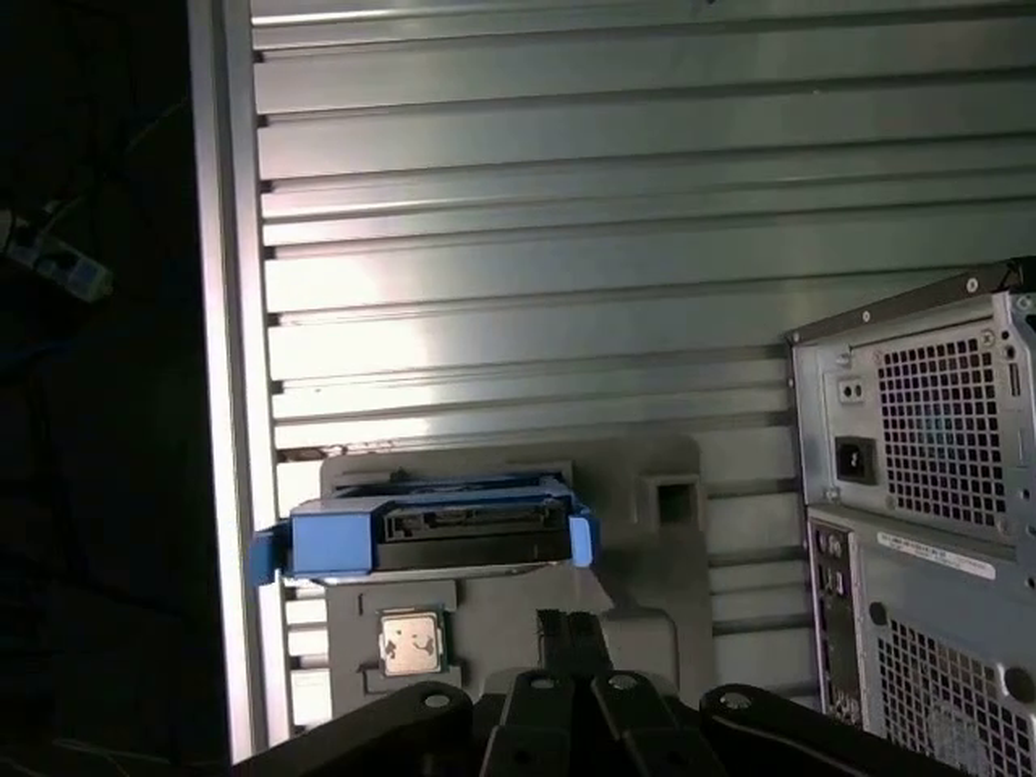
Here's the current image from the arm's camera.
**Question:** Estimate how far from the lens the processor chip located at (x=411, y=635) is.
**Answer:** The depth is 34.9 cm.

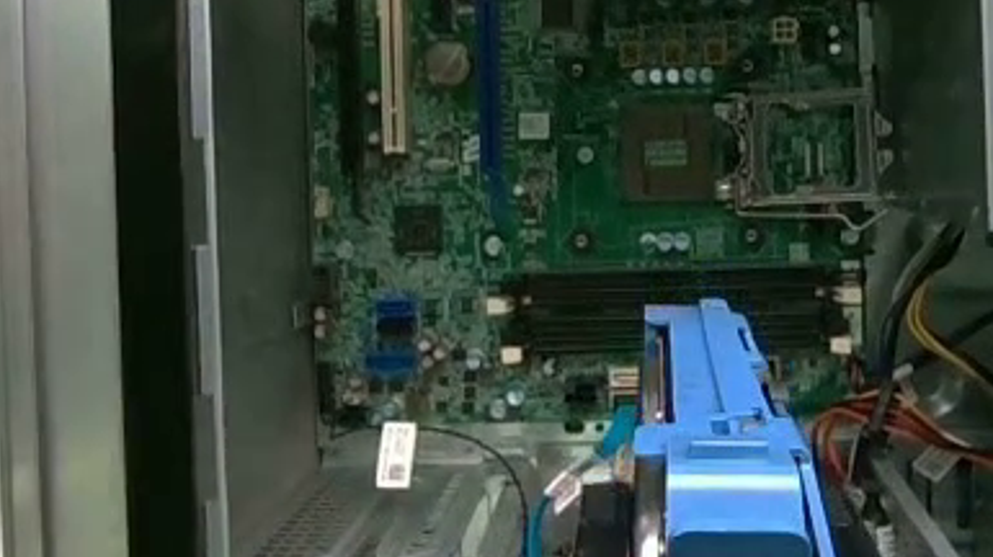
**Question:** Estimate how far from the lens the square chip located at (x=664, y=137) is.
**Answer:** The depth is 44.9 cm.

